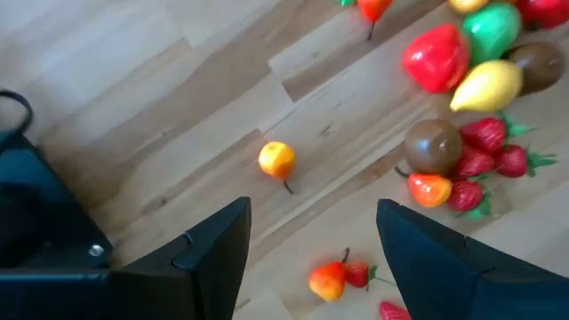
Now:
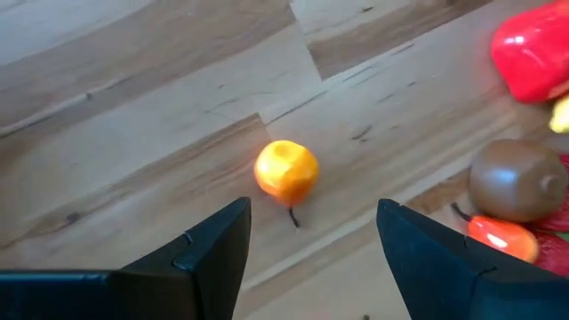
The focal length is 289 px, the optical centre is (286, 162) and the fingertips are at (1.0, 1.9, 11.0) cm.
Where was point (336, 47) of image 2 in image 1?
[299, 81]
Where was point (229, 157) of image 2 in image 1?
[245, 156]
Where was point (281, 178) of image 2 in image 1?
[272, 165]
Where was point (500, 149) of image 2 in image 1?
[419, 128]
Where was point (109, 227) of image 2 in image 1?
[182, 204]
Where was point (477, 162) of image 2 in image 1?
[408, 138]
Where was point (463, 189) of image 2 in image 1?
[402, 157]
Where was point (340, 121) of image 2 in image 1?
[309, 125]
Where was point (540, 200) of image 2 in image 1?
[444, 156]
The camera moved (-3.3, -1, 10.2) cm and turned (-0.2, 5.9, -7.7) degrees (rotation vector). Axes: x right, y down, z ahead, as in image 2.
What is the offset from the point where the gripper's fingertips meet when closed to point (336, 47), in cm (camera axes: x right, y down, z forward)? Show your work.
In image 1: (299, 81)
Lens distortion: small
Corrected for the turn = (299, 81) rotated by (0.2, -5.9, 7.7) degrees = (280, 80)
Shift in x = 280 - 336 = -56 px
Pixels from centre = 280 - 286 = -6 px
Depth = (focal length * move right - pixels from centre * move ahead) / shift = (289 * (-3.3) - (-6) * 10.2) / (-56) = (-953.7 - (-61.2)) / (-56) = -892.5 / (-56) = 15.9 cm
Right of the camera = (x - centre x) * depth / focal length = (336 - 286) * 15.9 / 289 = 2.8 cm
Down from the camera = (y - centre y) * depth / focal length = (47 - 162) * 15.9 / 289 = -6.3 cm
Offset = (right, down, depth) - fingertips = (2.8, -6.3, 15.9) - (1.0, 1.9, 11.0) = (1.8, -8.2, 4.9) cm
If I closed now, would that point be between the fingertips? no
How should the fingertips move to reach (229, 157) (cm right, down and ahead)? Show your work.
In image 1: (245, 156)
Lens distortion: small
Corrected for the turn = (245, 156) rotated by (0.2, -5.9, 7.7) degrees = (215, 147)
Shift in x = 215 - 229 = -14 px
Pixels from centre = 215 - 286 = -71 px
Depth = (focal length * move right - pixels from centre * move ahead) / shift = (289 * (-3.3) - (-71) * 10.2) / (-14) = (-953.7 - (-724.2)) / (-14) = -229.5 / (-14) = 16.4 cm
Right of the camera = (x - centre x) * depth / focal length = (229 - 286) * 16.4 / 289 = -3.2 cm
Down from the camera = (y - centre y) * depth / focal length = (157 - 162) * 16.4 / 289 = -0.3 cm
Offset = (right, down, depth) - fingertips = (-3.2, -0.3, 16.4) - (1.0, 1.9, 11.0) = (-4.2, -2.2, 5.4) cm
If I closed now, would that point be between the fingertips? no
